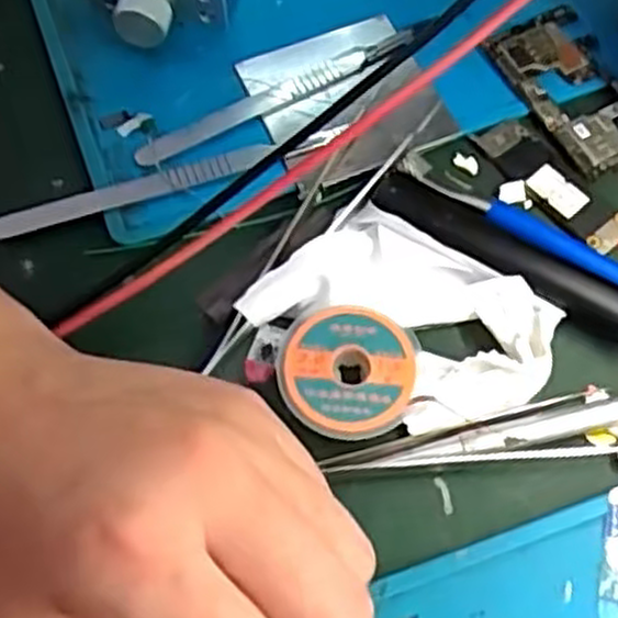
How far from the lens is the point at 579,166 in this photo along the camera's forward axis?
31.5cm

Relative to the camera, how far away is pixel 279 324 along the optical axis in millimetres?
293

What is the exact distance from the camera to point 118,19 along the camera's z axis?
0.33m

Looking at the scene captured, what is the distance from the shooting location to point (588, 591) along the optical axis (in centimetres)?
25.4

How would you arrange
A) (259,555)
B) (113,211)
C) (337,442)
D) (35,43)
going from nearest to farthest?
(259,555) < (337,442) < (113,211) < (35,43)

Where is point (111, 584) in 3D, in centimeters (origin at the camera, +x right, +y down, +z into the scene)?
(-4.0, 5.7, 18.9)

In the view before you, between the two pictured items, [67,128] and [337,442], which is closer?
[337,442]

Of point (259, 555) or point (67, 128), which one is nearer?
point (259, 555)

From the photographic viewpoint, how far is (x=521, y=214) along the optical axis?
1.013 ft

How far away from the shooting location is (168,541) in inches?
7.51

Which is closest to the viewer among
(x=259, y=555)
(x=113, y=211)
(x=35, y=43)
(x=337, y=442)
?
(x=259, y=555)

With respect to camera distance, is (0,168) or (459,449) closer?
(459,449)

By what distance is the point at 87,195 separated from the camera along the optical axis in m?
0.31

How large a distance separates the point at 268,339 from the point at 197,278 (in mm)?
33

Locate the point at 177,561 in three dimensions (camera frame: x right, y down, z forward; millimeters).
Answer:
(-27, 52, 189)

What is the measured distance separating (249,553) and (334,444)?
75 millimetres

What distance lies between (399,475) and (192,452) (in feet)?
0.29

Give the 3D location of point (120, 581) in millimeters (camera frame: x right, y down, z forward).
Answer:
(-39, 56, 188)

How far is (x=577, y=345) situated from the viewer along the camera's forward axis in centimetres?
28.7

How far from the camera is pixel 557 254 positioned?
290mm

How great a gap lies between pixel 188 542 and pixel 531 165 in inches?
7.65

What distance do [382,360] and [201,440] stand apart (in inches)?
3.39
